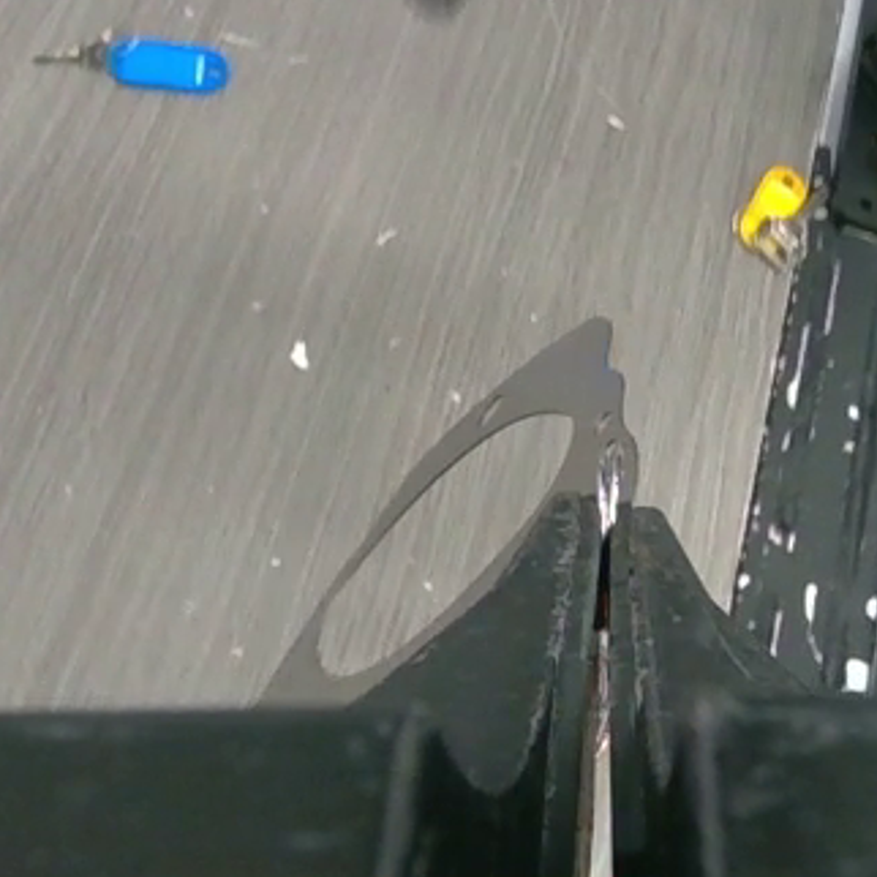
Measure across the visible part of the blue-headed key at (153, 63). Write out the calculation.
Actual size ≈ 7.1 cm
Edges: (56, 52), (229, 73)
Apparent size = √((229 − 56)² + (73 − 52)²) = 174 px
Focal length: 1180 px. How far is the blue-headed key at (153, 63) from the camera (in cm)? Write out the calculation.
Distance from the camera = focal length × actual size / apparent size = 1180 × 7.1 / 174 = 48.1 cm
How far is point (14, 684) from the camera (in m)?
0.395
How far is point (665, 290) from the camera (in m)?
0.519
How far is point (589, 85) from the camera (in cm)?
55.3
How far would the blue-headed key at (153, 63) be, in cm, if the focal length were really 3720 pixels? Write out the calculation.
Distance from the camera = focal length × actual size / apparent size = 3720 × 7.1 / 174 = 151.8 cm
